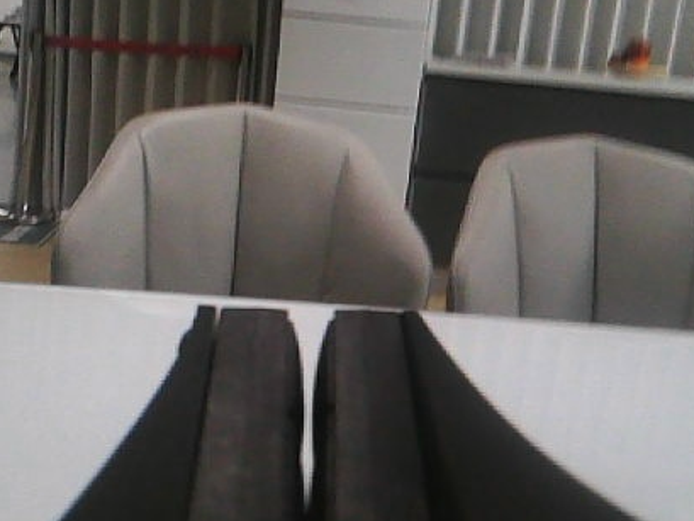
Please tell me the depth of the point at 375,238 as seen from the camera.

110.9cm

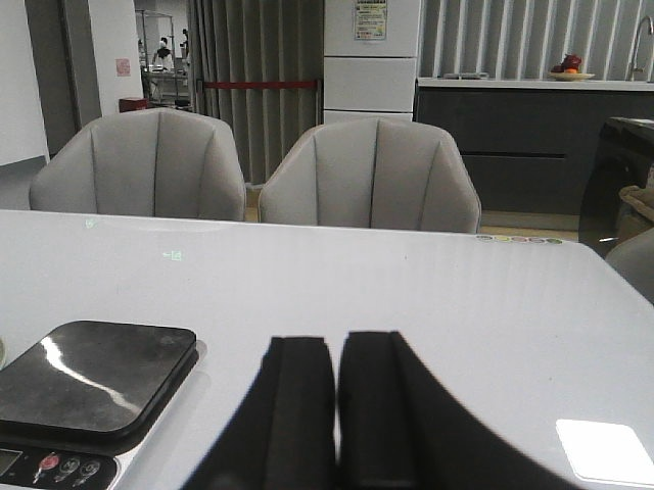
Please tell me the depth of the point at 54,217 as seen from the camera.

92.8cm

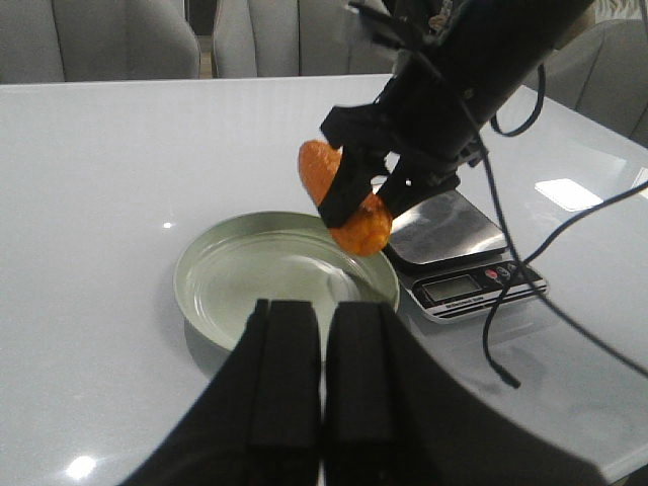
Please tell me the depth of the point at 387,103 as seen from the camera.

33.7cm

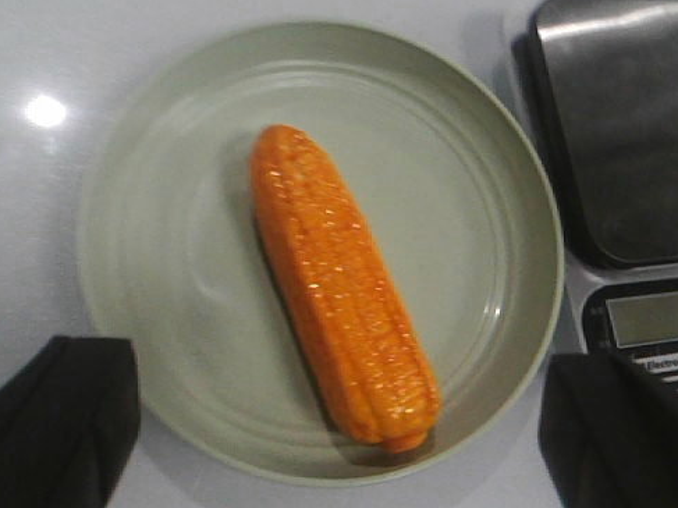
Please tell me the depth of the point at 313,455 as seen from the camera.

25.4cm

